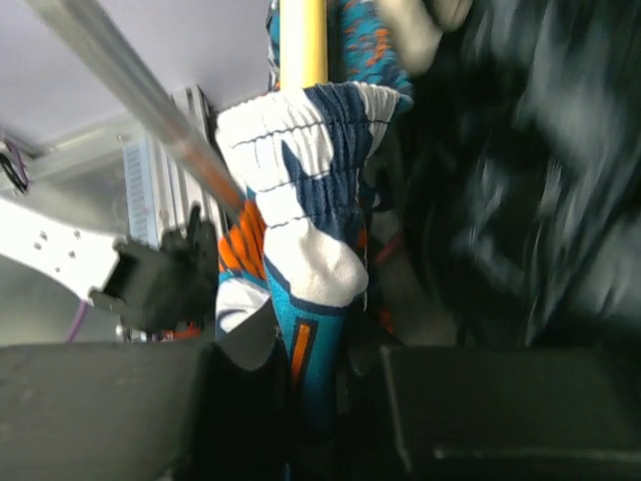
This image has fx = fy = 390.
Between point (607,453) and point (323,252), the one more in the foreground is point (607,453).
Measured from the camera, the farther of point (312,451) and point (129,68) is point (129,68).
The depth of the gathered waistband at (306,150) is 75 millimetres.
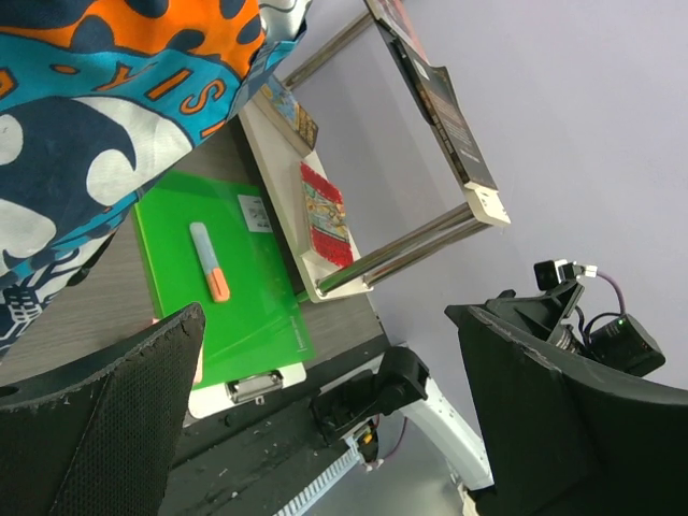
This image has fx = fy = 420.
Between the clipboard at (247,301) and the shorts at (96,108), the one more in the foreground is the shorts.
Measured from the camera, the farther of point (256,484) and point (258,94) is point (258,94).
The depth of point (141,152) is 174 millimetres.
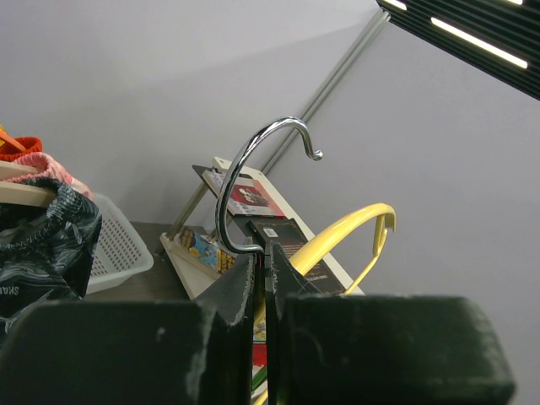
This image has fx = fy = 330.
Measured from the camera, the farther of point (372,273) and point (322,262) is point (372,273).
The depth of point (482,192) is 805 millimetres.
